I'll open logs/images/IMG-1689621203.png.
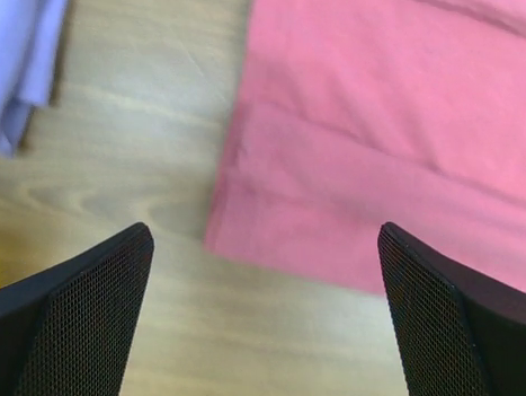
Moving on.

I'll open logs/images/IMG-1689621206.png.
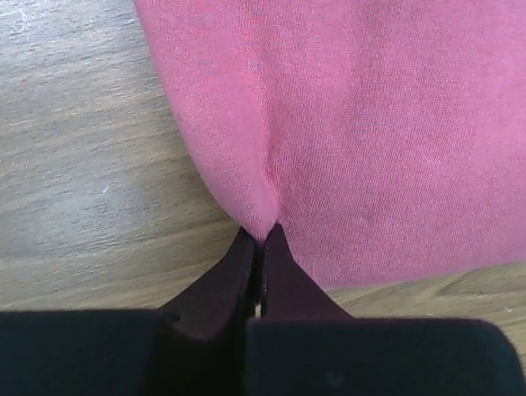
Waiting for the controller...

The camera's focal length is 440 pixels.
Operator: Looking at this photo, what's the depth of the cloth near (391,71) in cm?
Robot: Its depth is about 13.4 centimeters.
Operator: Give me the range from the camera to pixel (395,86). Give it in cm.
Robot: The camera is 13.5 centimeters from pixel (395,86).
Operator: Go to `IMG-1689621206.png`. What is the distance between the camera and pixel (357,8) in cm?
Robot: 12.7 centimeters, roughly.
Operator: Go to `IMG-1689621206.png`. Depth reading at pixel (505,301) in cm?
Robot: Estimated at 18.1 centimeters.
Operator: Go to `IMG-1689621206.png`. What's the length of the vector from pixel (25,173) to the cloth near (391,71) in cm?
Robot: Best guess: 11.7 centimeters.
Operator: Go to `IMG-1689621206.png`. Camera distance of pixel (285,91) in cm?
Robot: About 13.4 centimeters from the camera.
